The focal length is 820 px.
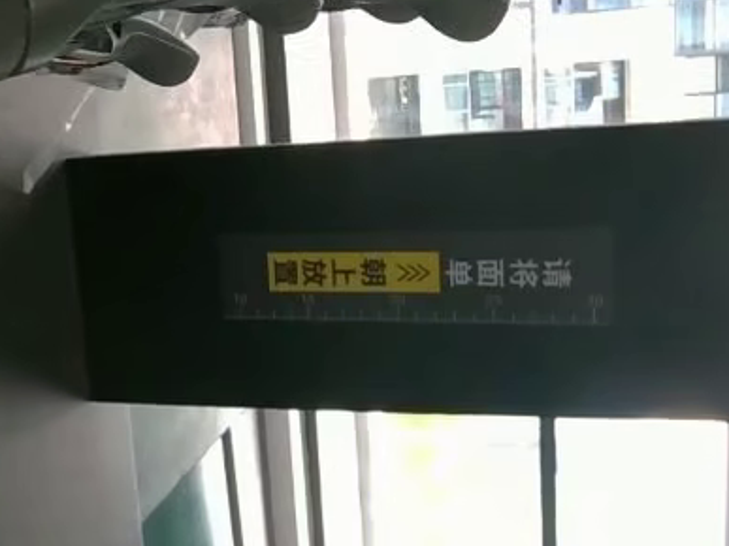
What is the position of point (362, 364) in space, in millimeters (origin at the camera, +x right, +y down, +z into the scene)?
(-2, 47, 435)

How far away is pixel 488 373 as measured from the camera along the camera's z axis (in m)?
0.42

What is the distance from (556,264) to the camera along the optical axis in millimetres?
401

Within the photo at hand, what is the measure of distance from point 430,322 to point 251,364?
0.336 feet

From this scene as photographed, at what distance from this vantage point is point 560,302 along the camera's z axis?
0.41m

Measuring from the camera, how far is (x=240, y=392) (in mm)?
455

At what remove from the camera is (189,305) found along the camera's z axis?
1.475 feet

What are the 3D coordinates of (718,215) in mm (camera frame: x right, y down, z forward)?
(159, -27, 382)

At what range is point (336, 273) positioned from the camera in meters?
0.43

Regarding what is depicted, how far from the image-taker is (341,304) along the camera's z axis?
42.9 centimetres

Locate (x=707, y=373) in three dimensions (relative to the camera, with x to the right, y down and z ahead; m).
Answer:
(0.158, 0.046, 0.396)

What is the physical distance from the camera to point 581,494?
3.21m

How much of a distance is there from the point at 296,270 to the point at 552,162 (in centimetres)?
14.0

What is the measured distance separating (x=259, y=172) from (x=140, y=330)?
0.390 ft

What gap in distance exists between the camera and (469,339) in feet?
1.37

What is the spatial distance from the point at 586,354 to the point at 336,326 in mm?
125

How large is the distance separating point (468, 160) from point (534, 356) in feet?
0.33
